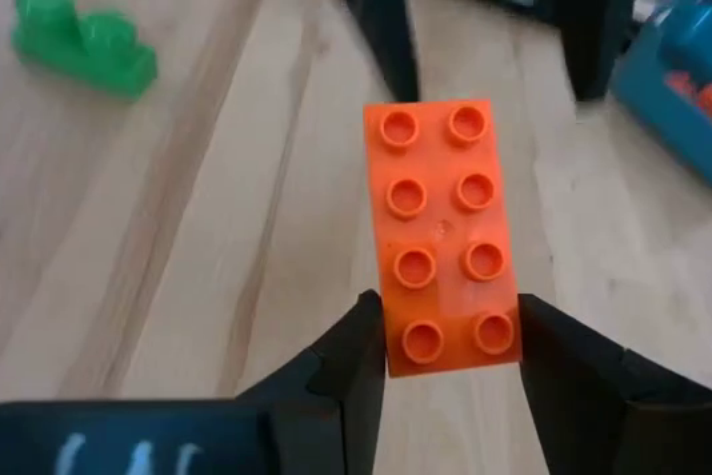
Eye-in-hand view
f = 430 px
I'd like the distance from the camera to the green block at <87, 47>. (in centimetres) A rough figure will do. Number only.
23
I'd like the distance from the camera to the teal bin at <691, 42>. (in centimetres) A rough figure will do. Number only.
47
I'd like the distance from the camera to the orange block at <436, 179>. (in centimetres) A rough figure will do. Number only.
10
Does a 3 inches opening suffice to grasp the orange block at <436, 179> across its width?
yes
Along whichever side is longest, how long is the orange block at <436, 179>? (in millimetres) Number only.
62
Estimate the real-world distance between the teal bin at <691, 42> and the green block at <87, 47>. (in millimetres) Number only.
552
